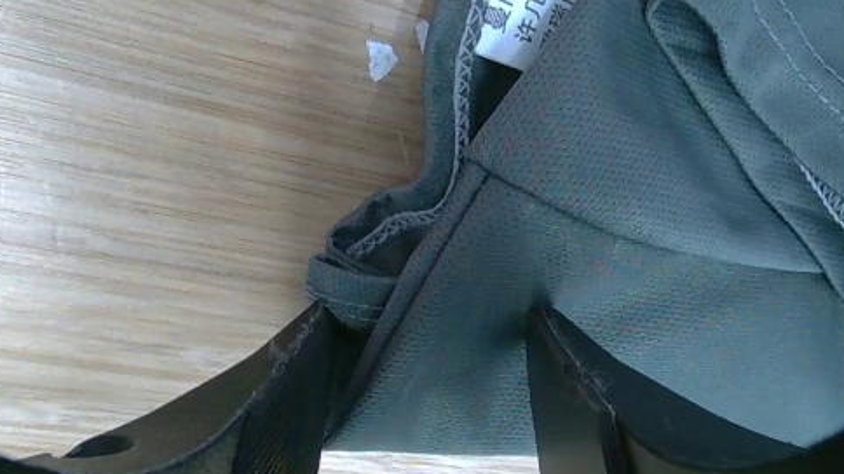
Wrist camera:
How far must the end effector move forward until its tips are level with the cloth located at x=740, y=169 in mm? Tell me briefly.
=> 30 mm ahead.
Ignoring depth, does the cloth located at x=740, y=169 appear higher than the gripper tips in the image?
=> Yes.
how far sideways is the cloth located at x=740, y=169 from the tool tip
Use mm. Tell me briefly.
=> Should be 70 mm right.
